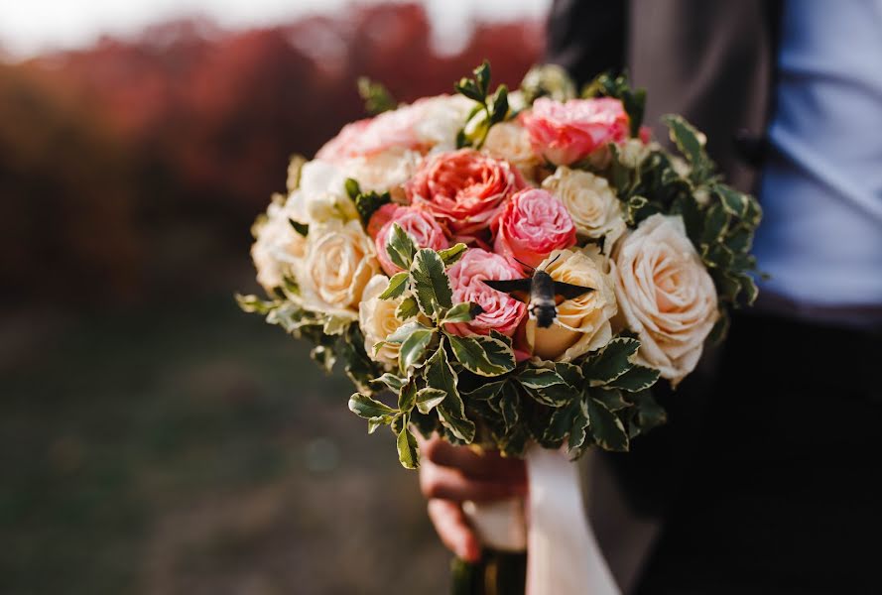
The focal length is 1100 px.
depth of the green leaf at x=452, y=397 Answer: ~49.1 centimeters
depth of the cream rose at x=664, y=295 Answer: ~51.9 centimeters
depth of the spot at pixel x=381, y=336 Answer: ~51.5 centimeters
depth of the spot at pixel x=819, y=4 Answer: ~63.6 centimeters
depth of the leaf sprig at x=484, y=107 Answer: ~56.8 centimeters
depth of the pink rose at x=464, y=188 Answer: ~53.5 centimeters
